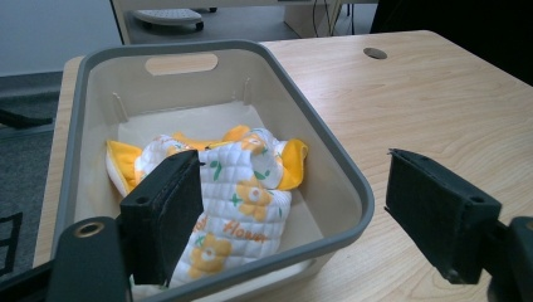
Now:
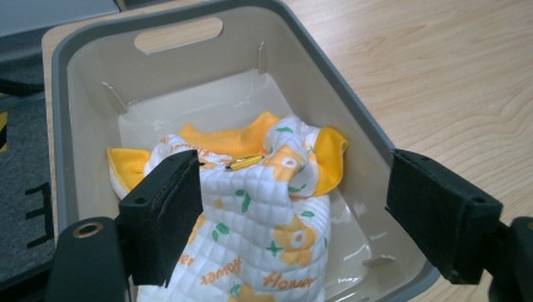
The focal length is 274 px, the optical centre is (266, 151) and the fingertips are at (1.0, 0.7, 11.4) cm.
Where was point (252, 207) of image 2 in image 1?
[222, 172]
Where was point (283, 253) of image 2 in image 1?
[242, 204]
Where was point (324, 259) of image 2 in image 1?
[279, 229]
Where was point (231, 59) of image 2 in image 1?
[222, 90]
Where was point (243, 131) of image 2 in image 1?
[223, 135]
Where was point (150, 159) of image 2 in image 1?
[141, 154]
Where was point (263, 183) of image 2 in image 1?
[232, 152]
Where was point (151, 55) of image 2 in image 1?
[157, 77]
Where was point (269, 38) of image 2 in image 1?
[254, 75]
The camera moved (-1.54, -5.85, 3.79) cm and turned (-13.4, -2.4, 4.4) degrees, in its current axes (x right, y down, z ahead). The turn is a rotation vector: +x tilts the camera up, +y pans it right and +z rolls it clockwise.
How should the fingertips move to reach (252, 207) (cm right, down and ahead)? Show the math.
In image 1: (222, 172)
Lens distortion: small
With the camera's turn undone = (222, 172) rotated by (13.4, 2.4, -4.4) degrees = (233, 111)
Parallax in y = 111 - 207 = -96 px
Pixels from centre = 111 - 151 = -40 px
Depth = (focal length · move down - pixels from centre · move ahead) / parallax = (274 · (-5.85) - (-40) · 3.79) / (-96) = (-1602.9 - (-151.6)) / (-96) = -1451.3 / (-96) = 15.1 cm
Right of the camera = (x - centre x) · depth / focal length = (252 - 266) · 15.1 / 274 = -0.8 cm
Down from the camera = (y - centre y) · depth / focal length = (207 - 151) · 15.1 / 274 = 3.1 cm
Offset = (right, down, depth) - fingertips = (-0.8, 3.1, 15.1) - (1.0, 0.7, 11.4) = (-1.8, 2.4, 3.7) cm
If I closed now, would that point be between the fingertips? no
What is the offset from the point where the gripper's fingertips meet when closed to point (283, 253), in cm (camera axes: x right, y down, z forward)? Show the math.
In image 1: (242, 204)
Lens distortion: small
With the camera's turn undone = (242, 204) rotated by (13.4, 2.4, -4.4) degrees = (256, 140)
Parallax in y = 140 - 253 = -113 px
Pixels from centre = 140 - 151 = -11 px
Depth = (focal length · move down - pixels from centre · move ahead) / parallax = (274 · (-5.85) - (-11) · 3.79) / (-113) = (-1602.9 - (-41.69)) / (-113) = -1561.21 / (-113) = 13.8 cm
Right of the camera = (x - centre x) · depth / focal length = (283 - 266) · 13.8 / 274 = 0.9 cm
Down from the camera = (y - centre y) · depth / focal length = (253 - 151) · 13.8 / 274 = 5.1 cm
Offset = (right, down, depth) - fingertips = (0.9, 5.1, 13.8) - (1.0, 0.7, 11.4) = (-0.1, 4.4, 2.4) cm
If I closed now, would that point be between the fingertips? no
